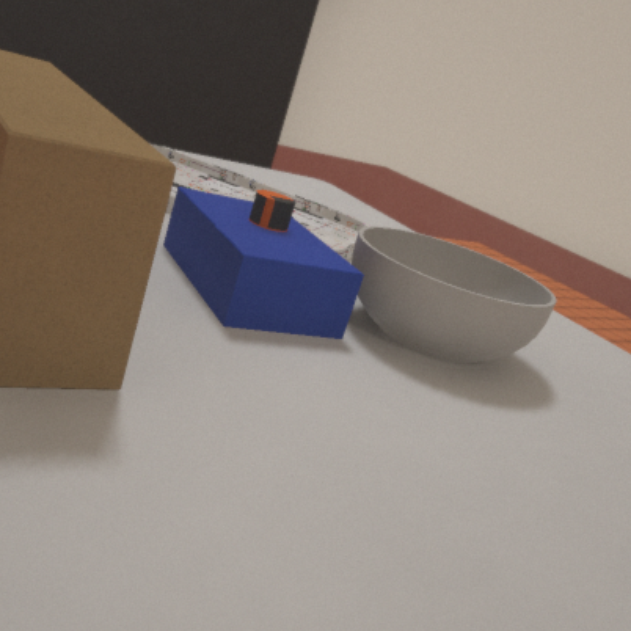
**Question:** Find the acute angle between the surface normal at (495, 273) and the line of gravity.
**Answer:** Around 87 deg.

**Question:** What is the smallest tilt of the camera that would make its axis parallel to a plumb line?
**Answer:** Around 72 deg.

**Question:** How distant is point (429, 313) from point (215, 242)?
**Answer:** Around 9.3 cm.

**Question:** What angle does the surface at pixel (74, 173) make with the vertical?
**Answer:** Around 0 deg.

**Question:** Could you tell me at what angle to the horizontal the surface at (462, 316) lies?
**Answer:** Around 82 deg.

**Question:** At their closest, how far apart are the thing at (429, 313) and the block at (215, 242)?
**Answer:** Around 0.8 cm.

